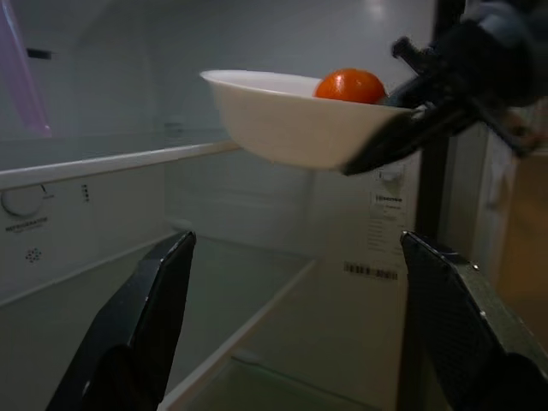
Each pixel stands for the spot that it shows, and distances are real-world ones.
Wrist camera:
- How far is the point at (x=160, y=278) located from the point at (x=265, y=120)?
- 14.9cm
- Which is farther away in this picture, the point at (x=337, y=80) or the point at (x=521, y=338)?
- The point at (x=337, y=80)
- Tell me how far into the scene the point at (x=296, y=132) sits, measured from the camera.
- 20.8cm
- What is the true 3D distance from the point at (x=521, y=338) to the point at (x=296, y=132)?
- 16.3cm
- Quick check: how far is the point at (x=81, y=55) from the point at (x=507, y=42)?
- 45.8cm
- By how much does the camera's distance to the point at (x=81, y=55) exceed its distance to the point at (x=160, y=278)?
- 35.8cm
